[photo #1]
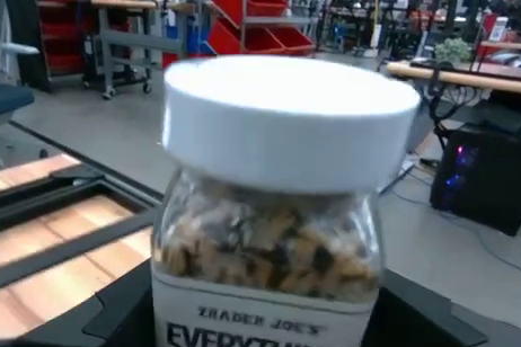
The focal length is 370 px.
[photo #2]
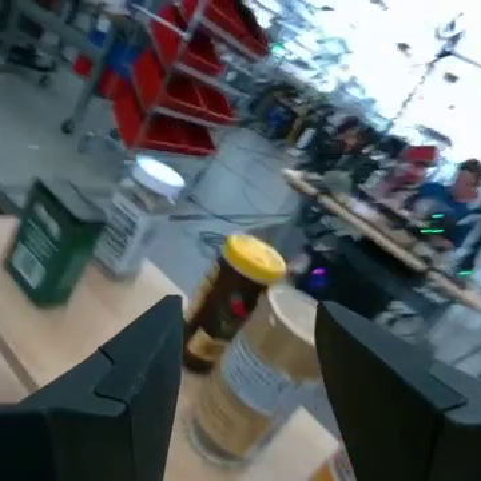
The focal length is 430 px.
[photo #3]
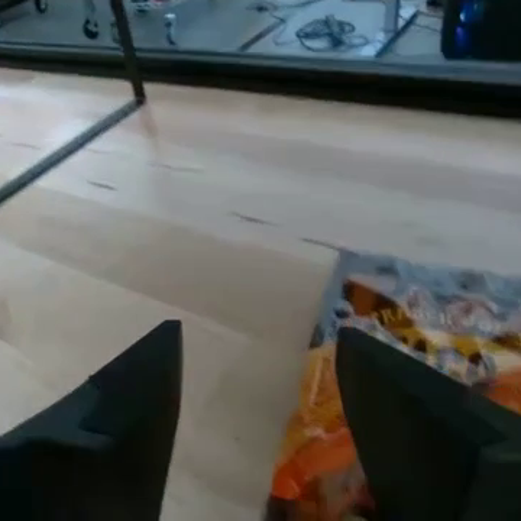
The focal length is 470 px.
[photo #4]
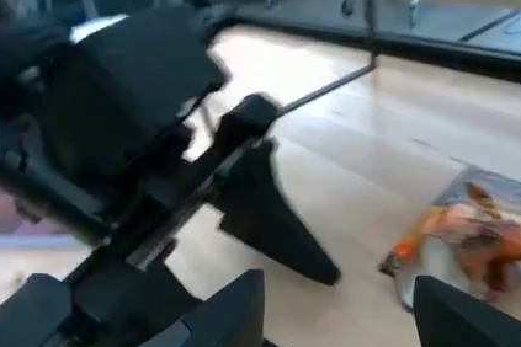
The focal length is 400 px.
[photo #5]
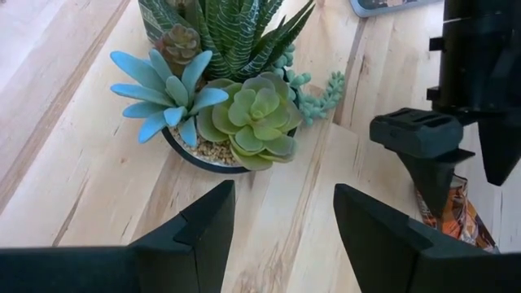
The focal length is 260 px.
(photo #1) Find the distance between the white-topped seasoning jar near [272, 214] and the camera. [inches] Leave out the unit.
2.4
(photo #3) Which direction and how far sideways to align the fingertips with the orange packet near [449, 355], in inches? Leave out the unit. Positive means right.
2.4
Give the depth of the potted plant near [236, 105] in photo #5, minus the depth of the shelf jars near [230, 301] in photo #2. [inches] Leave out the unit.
-6.2
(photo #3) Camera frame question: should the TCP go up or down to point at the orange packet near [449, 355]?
down
